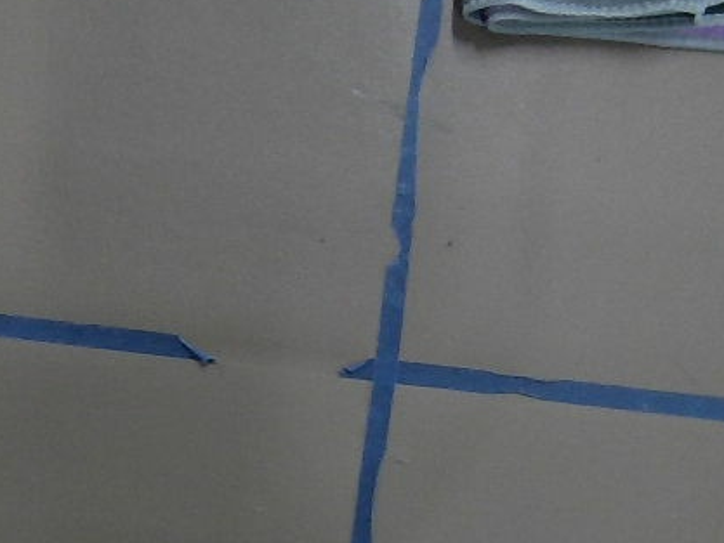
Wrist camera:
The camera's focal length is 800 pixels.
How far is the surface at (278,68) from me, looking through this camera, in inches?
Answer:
The depth is 14 in.
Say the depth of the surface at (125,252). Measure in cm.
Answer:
The surface at (125,252) sits about 34 cm away.
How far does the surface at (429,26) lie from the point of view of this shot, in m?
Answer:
About 0.36 m.
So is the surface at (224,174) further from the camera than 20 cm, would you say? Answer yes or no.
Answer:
yes
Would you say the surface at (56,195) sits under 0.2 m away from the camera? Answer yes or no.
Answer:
no
